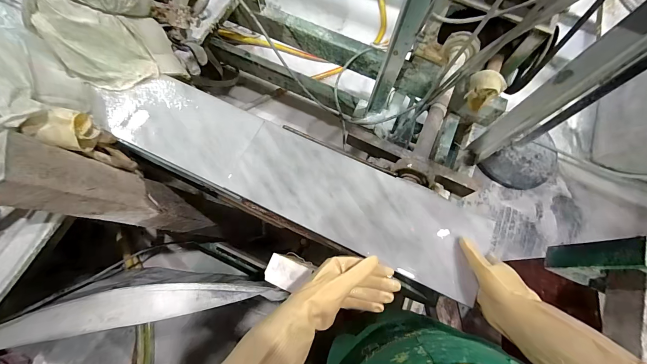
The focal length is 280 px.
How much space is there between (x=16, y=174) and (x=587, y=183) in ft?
6.301

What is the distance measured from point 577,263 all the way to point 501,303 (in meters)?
0.471

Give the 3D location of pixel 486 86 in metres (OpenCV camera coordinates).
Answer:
(0.427, -0.251, 0.745)

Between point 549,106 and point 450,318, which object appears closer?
point 549,106

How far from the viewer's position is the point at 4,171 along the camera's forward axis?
380mm

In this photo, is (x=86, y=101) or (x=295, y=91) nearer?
(x=86, y=101)

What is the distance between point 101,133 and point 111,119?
1.63 inches

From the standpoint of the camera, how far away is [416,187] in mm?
503

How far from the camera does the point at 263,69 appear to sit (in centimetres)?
130.8

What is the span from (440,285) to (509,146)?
1.157 meters

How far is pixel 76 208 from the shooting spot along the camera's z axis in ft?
1.606

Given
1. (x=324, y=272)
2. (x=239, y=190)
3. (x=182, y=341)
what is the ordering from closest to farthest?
(x=324, y=272)
(x=239, y=190)
(x=182, y=341)

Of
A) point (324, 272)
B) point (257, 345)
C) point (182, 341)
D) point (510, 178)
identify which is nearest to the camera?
point (257, 345)

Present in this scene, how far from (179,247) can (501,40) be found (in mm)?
1214

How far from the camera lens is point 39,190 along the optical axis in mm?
420

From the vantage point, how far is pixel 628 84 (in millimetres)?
1250

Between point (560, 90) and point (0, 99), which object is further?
point (560, 90)

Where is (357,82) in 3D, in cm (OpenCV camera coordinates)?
(17.0, -49.1, 140.4)

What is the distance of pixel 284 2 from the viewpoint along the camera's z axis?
1.590 m

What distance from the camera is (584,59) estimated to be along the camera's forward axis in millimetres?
550

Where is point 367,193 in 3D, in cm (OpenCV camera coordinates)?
(7.8, 2.0, 49.8)

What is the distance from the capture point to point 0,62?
1.349 feet

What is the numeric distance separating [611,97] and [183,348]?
2129mm
